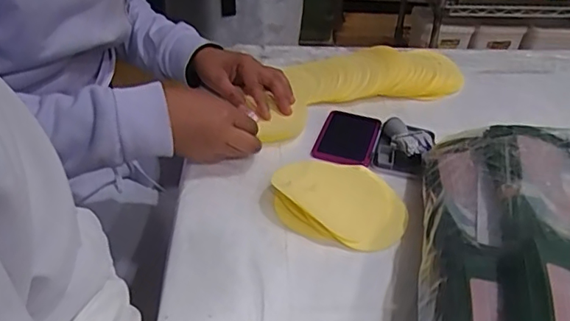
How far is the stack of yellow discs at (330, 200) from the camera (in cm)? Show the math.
Opposite edges: (271, 183), (407, 221)
Real span: about 14.4 cm
Apparent span = sqrt((407 - 271)^2 + (221 - 183)^2) = 141 px
Focal length: about 530 px
Depth = focal length * real span / apparent span = 530 * 14.4 / 141 = 54.1 cm
